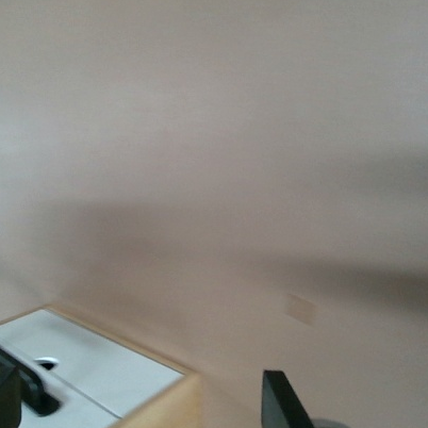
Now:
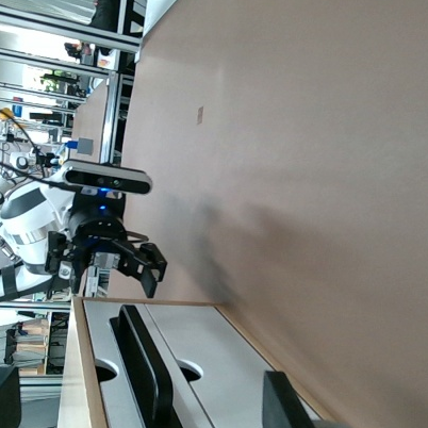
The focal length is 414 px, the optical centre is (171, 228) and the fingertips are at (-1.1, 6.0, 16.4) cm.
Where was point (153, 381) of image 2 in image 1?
[27, 381]
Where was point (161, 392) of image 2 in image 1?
[38, 385]
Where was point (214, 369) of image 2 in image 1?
[64, 354]
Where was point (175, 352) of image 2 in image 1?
[32, 355]
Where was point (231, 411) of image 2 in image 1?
[84, 375]
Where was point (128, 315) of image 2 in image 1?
out of view
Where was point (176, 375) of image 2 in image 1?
[39, 370]
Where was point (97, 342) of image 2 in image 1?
out of view
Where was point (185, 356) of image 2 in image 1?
[41, 354]
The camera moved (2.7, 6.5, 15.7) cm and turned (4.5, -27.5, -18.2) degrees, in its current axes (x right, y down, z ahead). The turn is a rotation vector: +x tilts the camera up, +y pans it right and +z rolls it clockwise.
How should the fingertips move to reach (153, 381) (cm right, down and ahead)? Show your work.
In image 1: (27, 381)
Lens distortion: small
Corrected for the turn = (27, 381) rotated by (-4.5, 27.5, 18.2) degrees = (184, 386)
Parallax in x = 184 − 153 = 31 px
Pixels from centre = 184 − 171 = 13 px
Depth = (focal length × move right − pixels from centre × move ahead) ÷ parallax = (414 × 2.7 − 13 × 15.7) ÷ 31 = (1117.8 − 204.1) ÷ 31 = 913.7 ÷ 31 = 29.5 cm
Right of the camera = (x − centre x) × depth ÷ focal length = (153 − 171) × 29.5 ÷ 414 = -1.3 cm
Down from the camera = (y − centre y) × depth ÷ focal length = (381 − 228) × 29.5 ÷ 414 = 10.9 cm
Offset = (right, down, depth) − fingertips = (-1.3, 10.9, 29.5) − (-1.1, 6.0, 16.4) = (-0.2, 4.9, 13.1) cm
Would the fingertips close on that exact spot? no
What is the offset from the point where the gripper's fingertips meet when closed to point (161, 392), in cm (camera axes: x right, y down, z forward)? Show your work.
In image 1: (38, 385)
Lens distortion: small, but the point shifts too little to triangulate reliably
Estimated depth ≈ 29.4 cm
Right of the camera = (x − centre x) × depth ÷ focal length = (161 − 171) × 29.4 ÷ 414 = -0.7 cm
Down from the camera = (y − centre y) × depth ÷ focal length = (392 − 228) × 29.4 ÷ 414 = 11.6 cm
Offset = (right, down, depth) − fingertips = (-0.7, 11.6, 29.4) − (-1.1, 6.0, 16.4) = (0.4, 5.6, 13.0) cm
Would the fingertips close on that exact spot? no
